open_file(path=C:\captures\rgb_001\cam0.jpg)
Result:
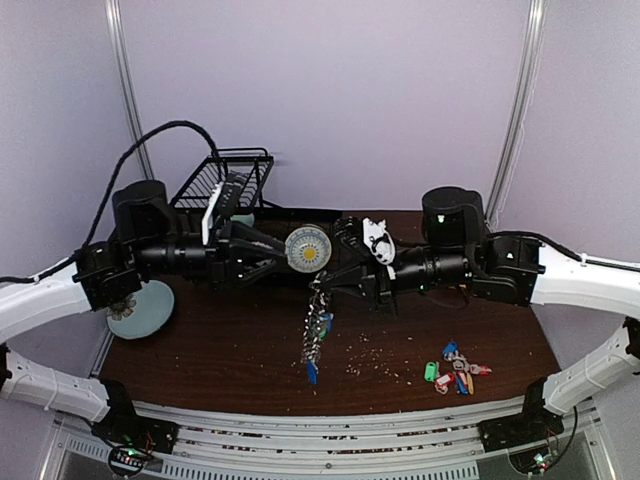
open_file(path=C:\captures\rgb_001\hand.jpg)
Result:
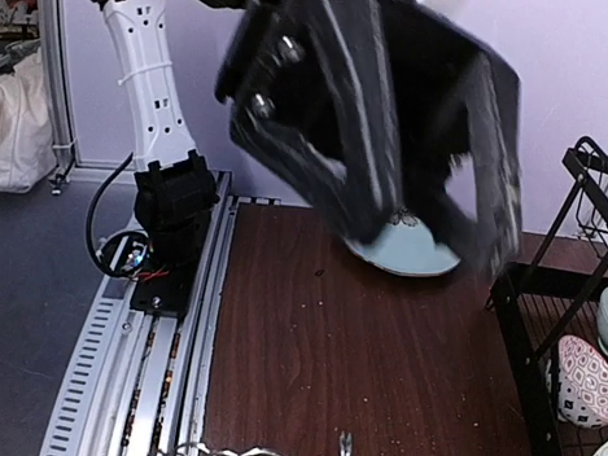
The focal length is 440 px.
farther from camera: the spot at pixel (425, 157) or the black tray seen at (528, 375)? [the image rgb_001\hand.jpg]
the black tray seen at (528, 375)
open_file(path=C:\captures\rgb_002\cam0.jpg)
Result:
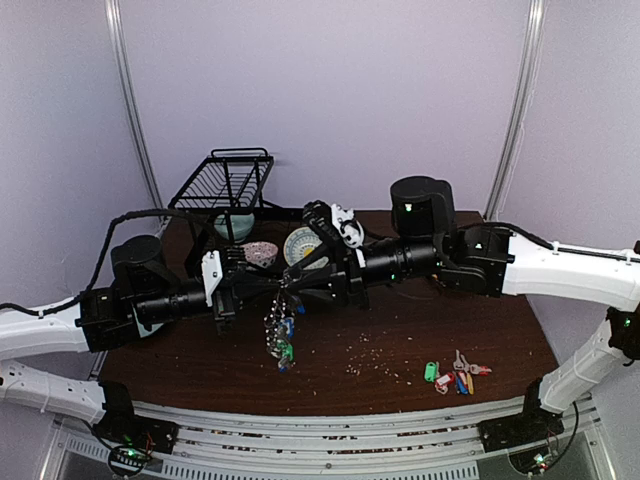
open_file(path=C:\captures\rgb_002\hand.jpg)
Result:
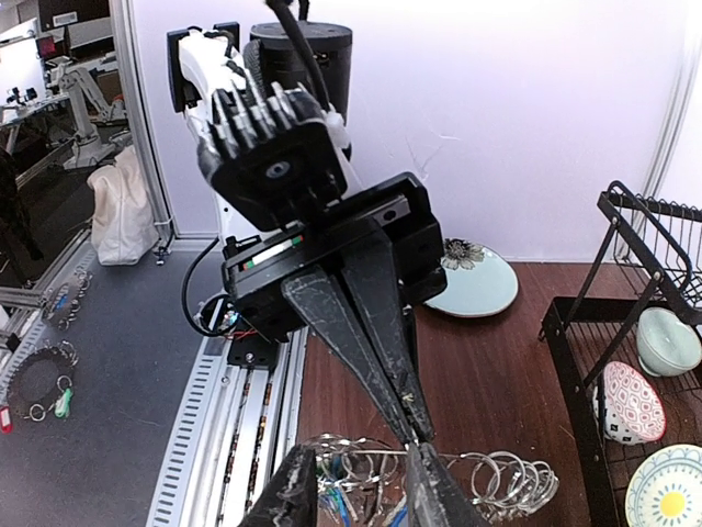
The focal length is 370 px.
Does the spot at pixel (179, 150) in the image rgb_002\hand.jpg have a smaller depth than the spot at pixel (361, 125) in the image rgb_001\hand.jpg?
no
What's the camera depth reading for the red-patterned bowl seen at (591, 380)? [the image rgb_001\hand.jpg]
roughly 16.5 in
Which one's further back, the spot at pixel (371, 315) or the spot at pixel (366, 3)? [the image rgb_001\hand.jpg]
the spot at pixel (371, 315)
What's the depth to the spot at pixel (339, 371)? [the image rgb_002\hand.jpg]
roughly 18.8 in
